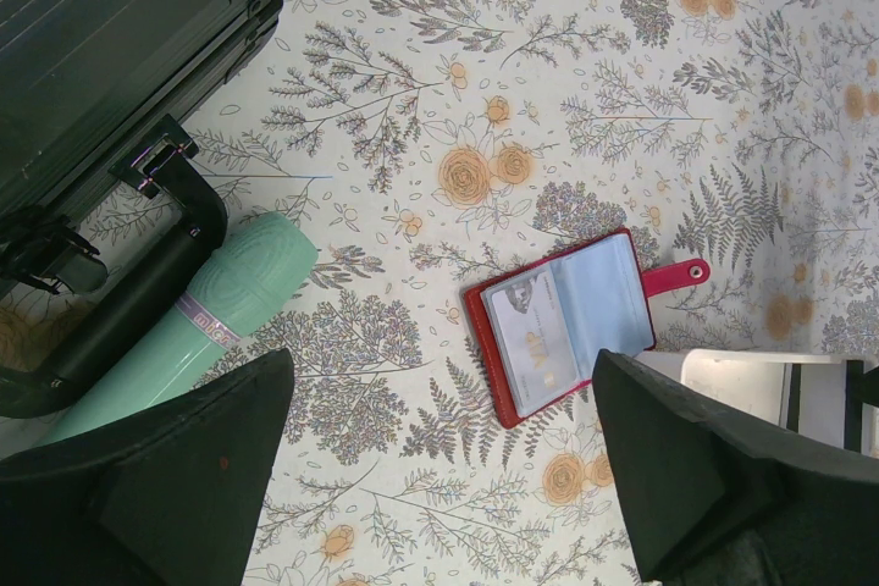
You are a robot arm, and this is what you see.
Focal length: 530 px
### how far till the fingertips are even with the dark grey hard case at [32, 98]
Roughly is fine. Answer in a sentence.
In the gripper's forward direction, the gap from the tips to the dark grey hard case at [32, 98] measures 7 centimetres.

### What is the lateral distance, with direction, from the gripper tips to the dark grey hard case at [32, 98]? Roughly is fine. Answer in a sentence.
The lateral offset of the dark grey hard case at [32, 98] from the gripper fingertips is 13 centimetres left.

